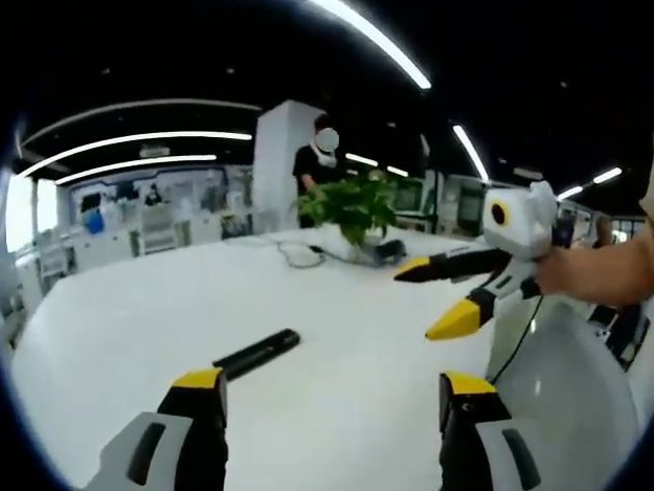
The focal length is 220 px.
Looking through the camera, the black remote control near (256, 353) is about 29.6 centimeters away.
Looking through the camera, the spot at pixel (225, 271) is about 60.8 centimeters away.
Looking through the camera, the potted plant near (351, 207) is about 71.2 centimeters away.
Looking through the camera, the spot at pixel (505, 216) is about 16.3 centimeters away.
Looking through the camera, the spot at pixel (279, 175) is about 238.5 centimeters away.
Looking through the camera, the spot at pixel (401, 306) is about 45.7 centimeters away.
Along the camera's viewing axis, the spot at pixel (335, 242) is 79.8 centimeters out.
